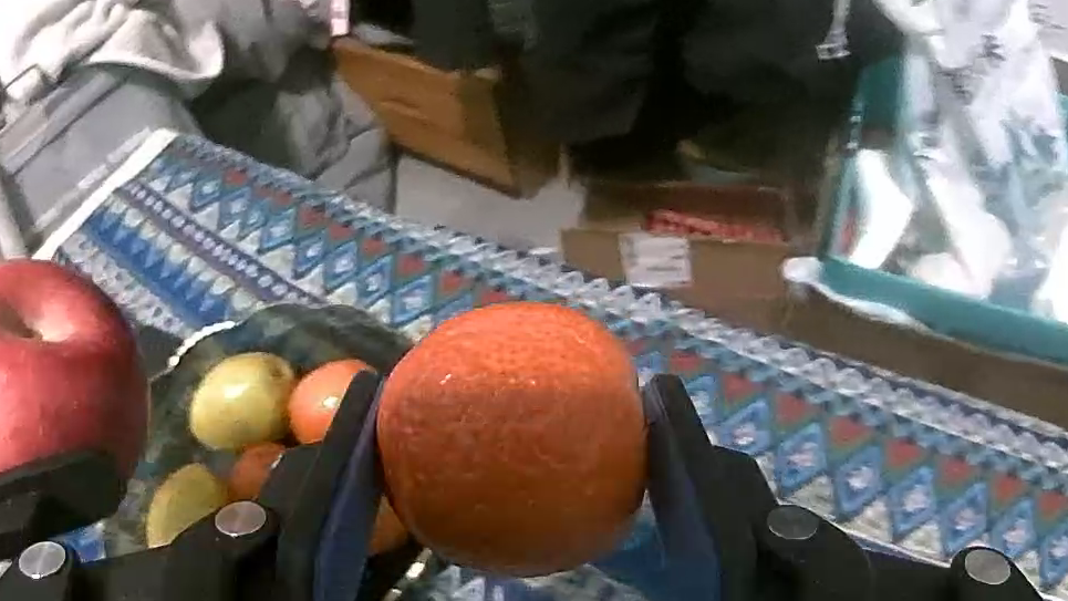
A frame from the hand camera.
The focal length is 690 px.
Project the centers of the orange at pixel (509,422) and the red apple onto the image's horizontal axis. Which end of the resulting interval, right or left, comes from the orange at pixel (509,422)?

right

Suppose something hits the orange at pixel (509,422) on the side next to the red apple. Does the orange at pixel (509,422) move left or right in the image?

right

